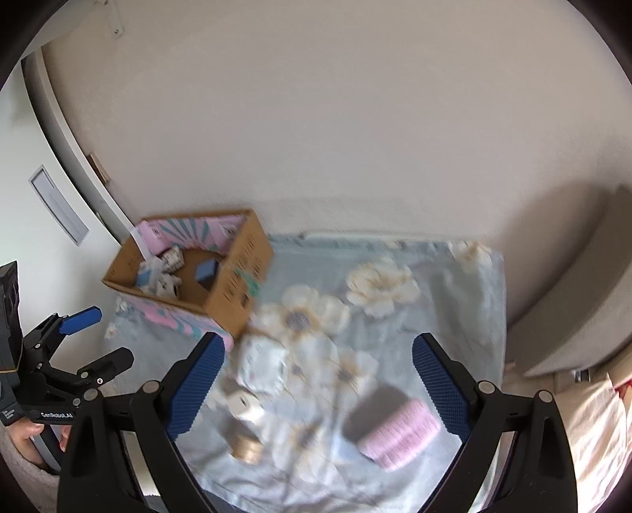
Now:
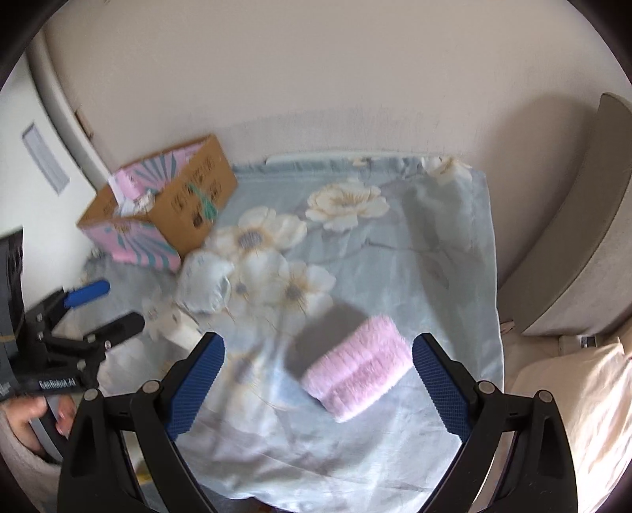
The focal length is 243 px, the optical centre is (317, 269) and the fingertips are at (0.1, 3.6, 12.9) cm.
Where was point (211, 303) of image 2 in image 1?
[275, 387]
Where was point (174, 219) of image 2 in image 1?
[226, 306]
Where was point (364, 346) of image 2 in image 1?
[406, 423]
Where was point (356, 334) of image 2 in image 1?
[401, 415]
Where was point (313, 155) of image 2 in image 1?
[350, 236]
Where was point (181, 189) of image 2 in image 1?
[229, 277]
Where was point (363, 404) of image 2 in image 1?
[404, 460]
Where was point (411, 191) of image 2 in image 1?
[439, 276]
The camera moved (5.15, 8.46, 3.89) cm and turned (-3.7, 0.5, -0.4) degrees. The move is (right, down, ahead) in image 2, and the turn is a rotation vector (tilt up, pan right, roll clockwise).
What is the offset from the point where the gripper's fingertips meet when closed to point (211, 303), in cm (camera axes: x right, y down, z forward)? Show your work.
In image 1: (275, 387)
Lens distortion: too large to triangulate
Estimated depth ≈ 21.7 cm
Right of the camera ≈ -10.2 cm
Down from the camera ≈ 3.3 cm
Offset = (right, down, depth) - fingertips = (-10.2, 3.3, 21.7) - (0.1, 3.6, 12.9) = (-10.3, -0.3, 8.8) cm
Is that point where the fingertips would close? no
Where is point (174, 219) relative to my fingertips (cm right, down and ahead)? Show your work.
In image 1: (226, 306)
Lens distortion: too large to triangulate
Estimated depth ≈ 23.9 cm
Right of the camera ≈ -16.3 cm
Down from the camera ≈ -5.7 cm
Offset = (right, down, depth) - fingertips = (-16.3, -5.7, 23.9) - (0.1, 3.6, 12.9) = (-16.4, -9.3, 11.0) cm
Is that point where the fingertips would close? no
